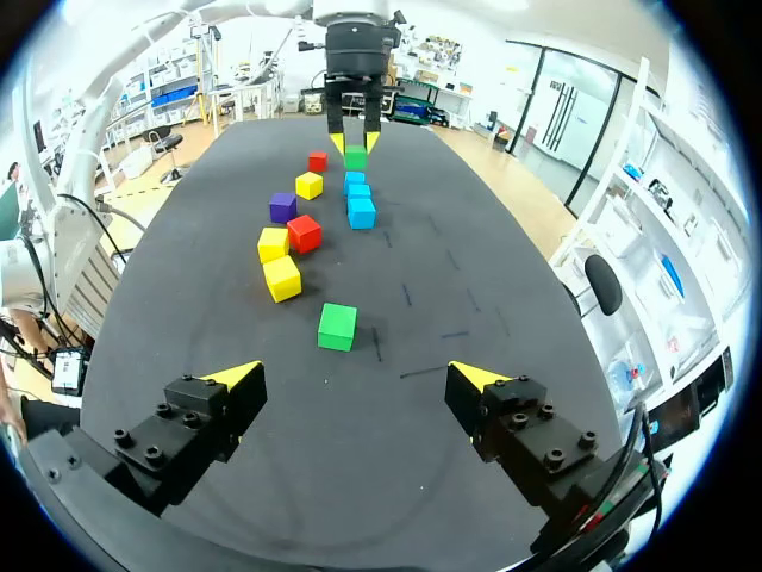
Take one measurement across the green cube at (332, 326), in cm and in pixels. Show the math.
True span ≈ 3.0 cm
Edges: (319, 324), (354, 330)
Span in the image = √((354 - 319)² + (330 - 324)²) = 36 px
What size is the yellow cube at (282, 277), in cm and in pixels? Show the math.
True span ≈ 3.9 cm
Edges: (276, 260), (290, 297)
Span in the image = √((290 - 276)² + (297 - 260)²) = 40 px
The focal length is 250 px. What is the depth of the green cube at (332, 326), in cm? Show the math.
Distance = focal length · true span / span in the image = 250 · 3.0 / 36 = 20.8 cm
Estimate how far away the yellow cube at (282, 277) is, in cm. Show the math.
Distance = focal length · true span / span in the image = 250 · 3.9 / 40 = 24.4 cm
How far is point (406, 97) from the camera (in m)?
3.18
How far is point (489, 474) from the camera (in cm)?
15.5
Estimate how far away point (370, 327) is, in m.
0.24
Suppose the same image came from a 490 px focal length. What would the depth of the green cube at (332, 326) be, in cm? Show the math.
Distance = focal length · true span / span in the image = 490 · 3.0 / 36 = 40.8 cm
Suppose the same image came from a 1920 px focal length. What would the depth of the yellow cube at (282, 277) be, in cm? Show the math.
Distance = focal length · true span / span in the image = 1920 · 3.9 / 40 = 187.2 cm
